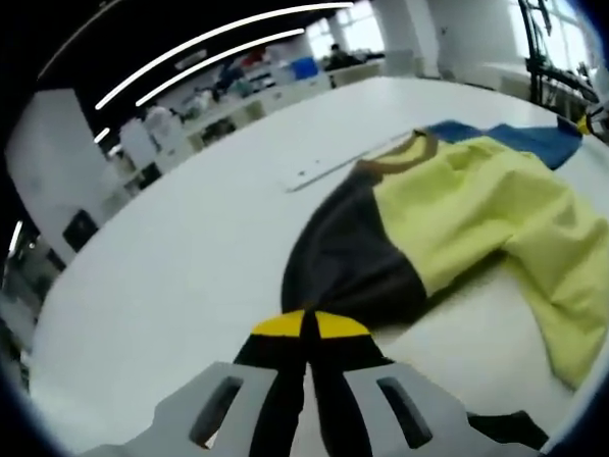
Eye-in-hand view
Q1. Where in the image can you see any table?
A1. x=176, y=256

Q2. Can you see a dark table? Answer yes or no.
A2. no

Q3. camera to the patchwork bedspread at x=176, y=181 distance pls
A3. I don't see a patchwork bedspread.

